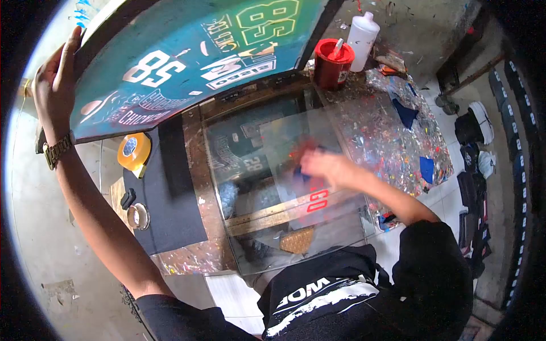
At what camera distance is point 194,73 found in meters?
0.263

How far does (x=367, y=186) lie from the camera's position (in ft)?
1.245

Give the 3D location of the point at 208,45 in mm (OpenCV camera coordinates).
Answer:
(-96, -185, 189)

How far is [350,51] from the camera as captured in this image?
1.205 ft

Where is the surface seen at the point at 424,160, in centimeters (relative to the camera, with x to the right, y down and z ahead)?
(48.8, -4.1, 42.0)

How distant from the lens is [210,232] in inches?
18.48

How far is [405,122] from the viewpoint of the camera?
452 mm

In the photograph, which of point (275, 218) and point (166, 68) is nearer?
point (166, 68)

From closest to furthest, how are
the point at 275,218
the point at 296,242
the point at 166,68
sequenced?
the point at 166,68 < the point at 275,218 < the point at 296,242

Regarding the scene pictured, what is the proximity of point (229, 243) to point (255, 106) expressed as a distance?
1.514 feet

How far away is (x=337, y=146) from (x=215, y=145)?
487 mm

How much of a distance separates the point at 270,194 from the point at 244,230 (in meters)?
0.126

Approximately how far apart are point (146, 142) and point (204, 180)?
0.295m

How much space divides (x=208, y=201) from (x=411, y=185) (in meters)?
0.616

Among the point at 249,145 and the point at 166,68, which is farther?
the point at 249,145

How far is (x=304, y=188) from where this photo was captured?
46.1cm

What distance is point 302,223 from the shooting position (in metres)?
0.440

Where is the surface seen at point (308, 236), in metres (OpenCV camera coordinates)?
(0.122, 0.233, 0.614)

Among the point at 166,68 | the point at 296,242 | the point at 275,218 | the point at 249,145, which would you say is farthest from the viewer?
the point at 249,145

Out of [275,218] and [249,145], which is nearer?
[275,218]

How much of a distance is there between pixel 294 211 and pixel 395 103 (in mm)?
498

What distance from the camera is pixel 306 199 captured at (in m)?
0.457

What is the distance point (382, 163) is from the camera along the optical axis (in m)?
0.443
